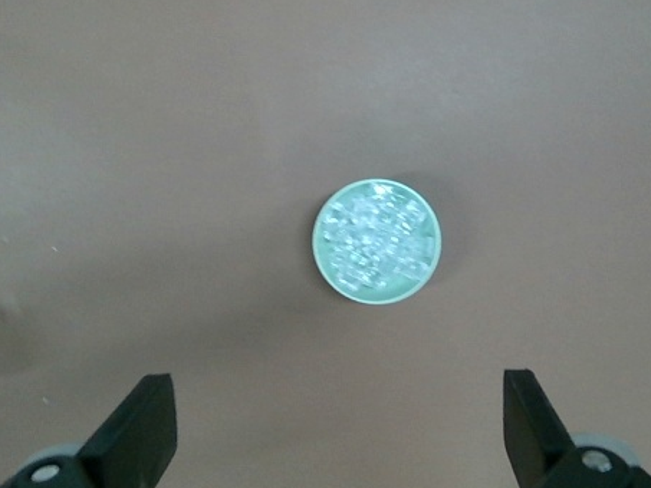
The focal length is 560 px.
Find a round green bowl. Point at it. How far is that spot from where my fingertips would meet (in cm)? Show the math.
Where the fingertips would meet: at (340, 381), depth ≈ 16.4 cm
Round green bowl: at (400, 287), depth ≈ 60.3 cm
Ahead = object depth − fingertip depth = 60.3 − 16.4 = 43.9 cm
Right of the fingertips ≈ 3.6 cm
Down from the fingertips ≈ 5.8 cm
Total distance = √(ahead² + right² + down²) = √(43.9² + 3.6² + 5.8²) = 44.4 cm
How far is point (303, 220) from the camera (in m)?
0.639
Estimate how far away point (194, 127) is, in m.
0.628
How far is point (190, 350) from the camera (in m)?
0.646
